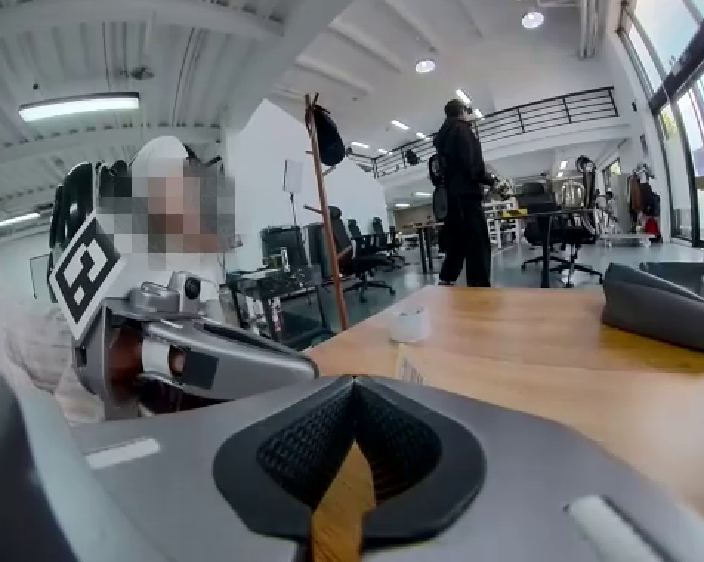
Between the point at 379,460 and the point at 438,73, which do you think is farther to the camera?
the point at 438,73

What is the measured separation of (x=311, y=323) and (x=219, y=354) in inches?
69.98

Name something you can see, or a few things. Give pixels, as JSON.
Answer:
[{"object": "stand", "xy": [410, 364]}]

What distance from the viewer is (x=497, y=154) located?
13.870ft

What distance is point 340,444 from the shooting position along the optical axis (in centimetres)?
9.4

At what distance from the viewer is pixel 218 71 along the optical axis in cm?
143.3

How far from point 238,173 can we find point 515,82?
6.187 metres

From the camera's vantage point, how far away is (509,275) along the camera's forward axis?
7.991 feet

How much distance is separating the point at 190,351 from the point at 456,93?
21.955 feet

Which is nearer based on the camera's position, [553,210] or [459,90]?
[553,210]

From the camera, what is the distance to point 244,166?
8.649 feet

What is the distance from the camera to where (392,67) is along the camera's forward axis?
3.615 metres

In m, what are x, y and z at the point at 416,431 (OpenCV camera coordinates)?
(0.022, 0.052, 0.068)

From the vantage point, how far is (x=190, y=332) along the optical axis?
0.377 ft

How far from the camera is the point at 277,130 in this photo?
9.767ft

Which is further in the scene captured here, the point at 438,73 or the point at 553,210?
the point at 438,73

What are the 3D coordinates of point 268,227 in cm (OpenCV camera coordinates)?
(-116.5, -73.8, 294.0)

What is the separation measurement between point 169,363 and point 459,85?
6635 millimetres
